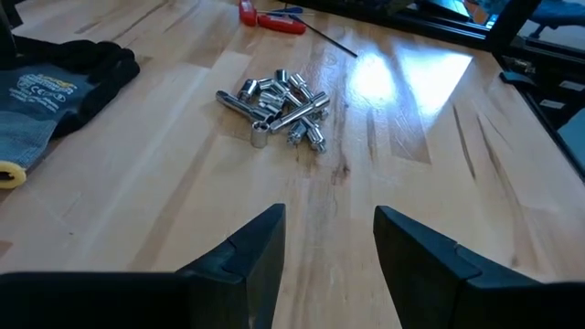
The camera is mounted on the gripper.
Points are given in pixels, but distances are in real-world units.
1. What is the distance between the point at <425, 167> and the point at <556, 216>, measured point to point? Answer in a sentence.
The real-world distance between the point at <425, 167> and the point at <556, 216> is approximately 133 mm.
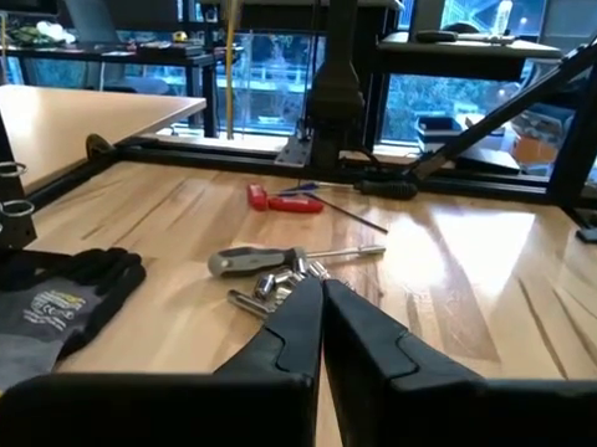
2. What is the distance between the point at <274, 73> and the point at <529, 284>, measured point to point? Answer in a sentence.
The real-world distance between the point at <274, 73> and the point at <529, 284> is approximately 3117 mm.
